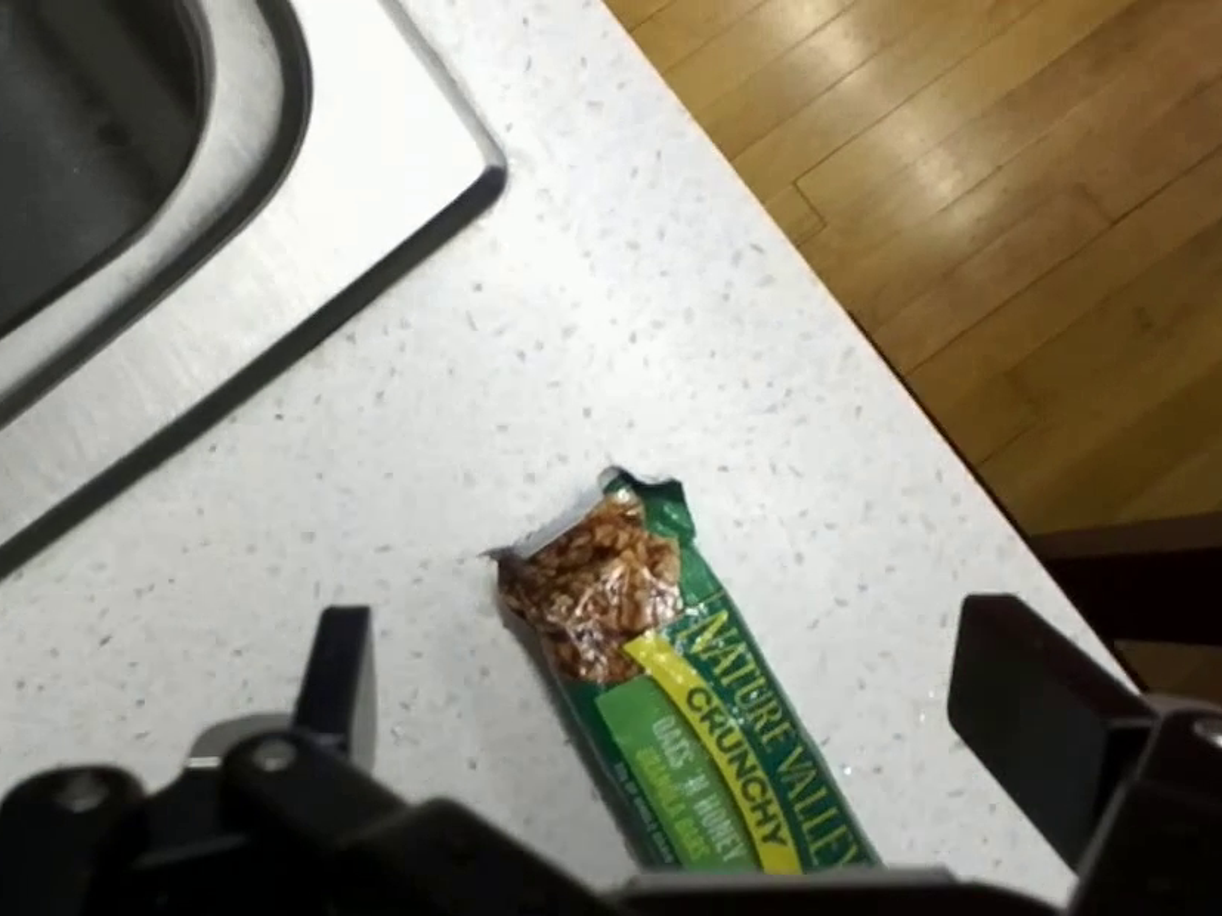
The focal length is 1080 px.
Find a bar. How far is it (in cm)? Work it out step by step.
Pixel: (608, 593)
Edge pixels: (586, 748), (765, 653)
Span in pixels = √((765 − 586)² + (748 − 653)²) = 203 px
True span ≈ 4.3 cm
Distance = focal length × true span ÷ span in pixels = 1080 × 4.3 ÷ 203 = 22.9 cm
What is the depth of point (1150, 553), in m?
0.756
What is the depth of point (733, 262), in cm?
25.8
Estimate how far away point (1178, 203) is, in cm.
110.2
